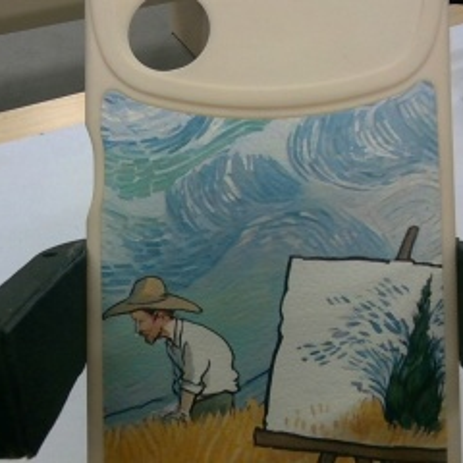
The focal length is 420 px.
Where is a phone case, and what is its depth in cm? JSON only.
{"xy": [274, 338], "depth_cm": 7.9}
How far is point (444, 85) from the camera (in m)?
0.08
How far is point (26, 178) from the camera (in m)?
0.33
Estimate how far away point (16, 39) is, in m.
2.20
